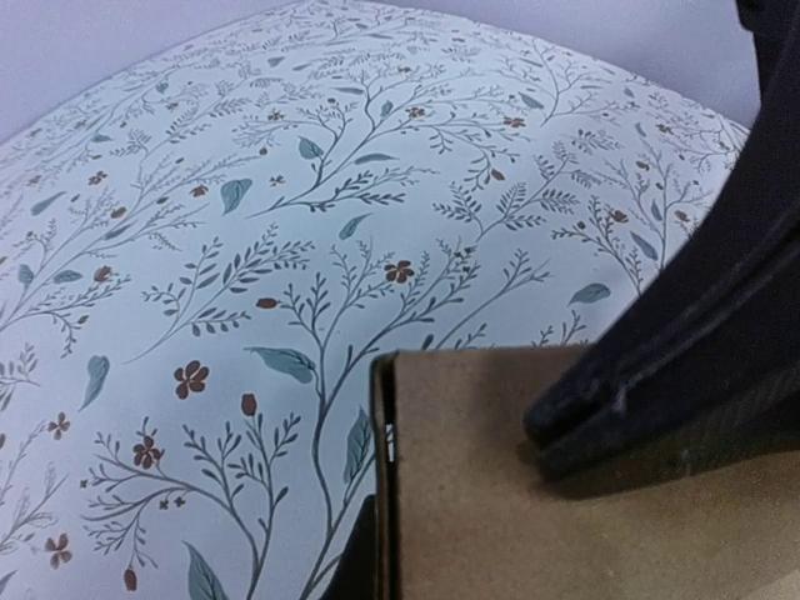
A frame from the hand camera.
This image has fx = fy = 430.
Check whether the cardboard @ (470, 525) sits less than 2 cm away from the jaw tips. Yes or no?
No
